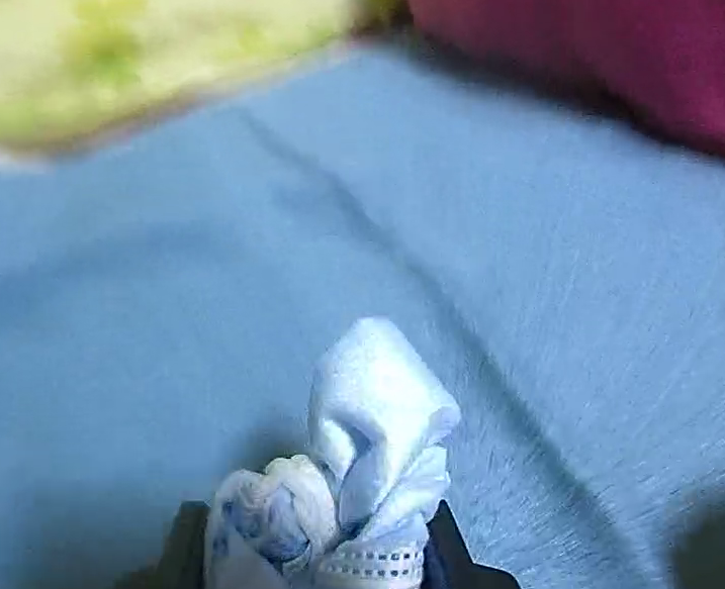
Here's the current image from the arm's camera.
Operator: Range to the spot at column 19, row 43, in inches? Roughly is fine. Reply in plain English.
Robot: From where the picture was taken, the spot at column 19, row 43 is about 21 inches away.
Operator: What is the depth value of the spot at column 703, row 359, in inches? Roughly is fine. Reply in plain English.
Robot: From the lens, the spot at column 703, row 359 is about 8 inches away.
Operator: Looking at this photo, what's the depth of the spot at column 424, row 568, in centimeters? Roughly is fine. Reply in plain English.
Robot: In this image, the depth of the spot at column 424, row 568 is roughly 10 centimeters.
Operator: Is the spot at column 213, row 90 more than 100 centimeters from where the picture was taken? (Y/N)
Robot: N
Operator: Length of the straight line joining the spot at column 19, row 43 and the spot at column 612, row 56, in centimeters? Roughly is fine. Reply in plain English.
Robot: Going straight from the spot at column 19, row 43 to the spot at column 612, row 56 covers 54 centimeters.
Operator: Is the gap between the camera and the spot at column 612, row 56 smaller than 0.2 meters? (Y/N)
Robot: N
